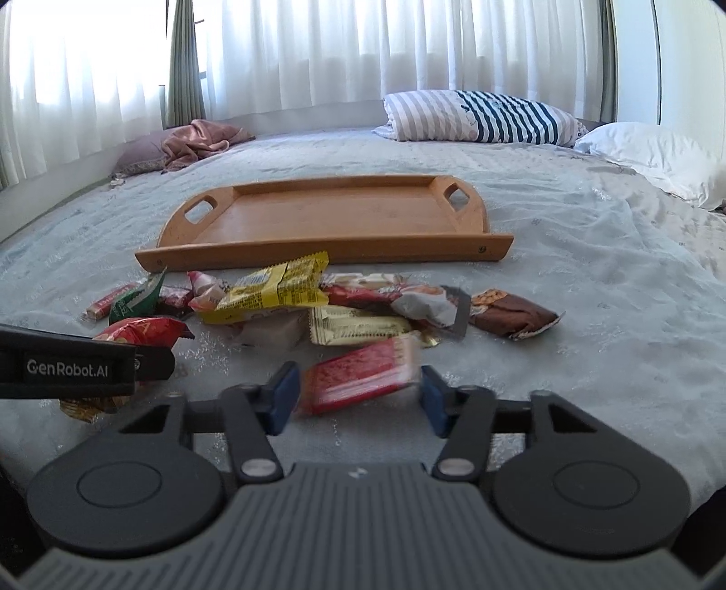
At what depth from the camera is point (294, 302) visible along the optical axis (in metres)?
0.189

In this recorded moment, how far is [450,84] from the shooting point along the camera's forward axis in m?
1.423

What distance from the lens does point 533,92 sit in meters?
1.369

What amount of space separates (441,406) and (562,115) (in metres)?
1.525

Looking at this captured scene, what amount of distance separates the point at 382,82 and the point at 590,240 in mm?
1502

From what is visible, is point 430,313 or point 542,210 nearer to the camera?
point 430,313

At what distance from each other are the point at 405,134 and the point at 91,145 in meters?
1.216

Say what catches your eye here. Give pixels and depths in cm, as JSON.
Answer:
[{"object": "flat red biscuit packet", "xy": [358, 374], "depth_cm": 14.8}, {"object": "brown bar", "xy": [512, 312], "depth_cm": 20.3}]

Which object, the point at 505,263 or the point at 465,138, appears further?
the point at 465,138

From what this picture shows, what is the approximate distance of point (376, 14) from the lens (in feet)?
4.135

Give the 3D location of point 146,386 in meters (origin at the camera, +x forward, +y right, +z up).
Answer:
(0.168, -0.128, -0.059)

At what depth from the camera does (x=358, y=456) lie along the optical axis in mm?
137

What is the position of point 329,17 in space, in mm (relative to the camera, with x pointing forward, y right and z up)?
(1291, -155, 1363)

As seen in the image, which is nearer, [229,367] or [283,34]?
[229,367]

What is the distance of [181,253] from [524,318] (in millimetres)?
301

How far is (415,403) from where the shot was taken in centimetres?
15.0

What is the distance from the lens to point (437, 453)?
0.445 ft

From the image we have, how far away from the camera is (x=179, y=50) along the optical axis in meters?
1.207
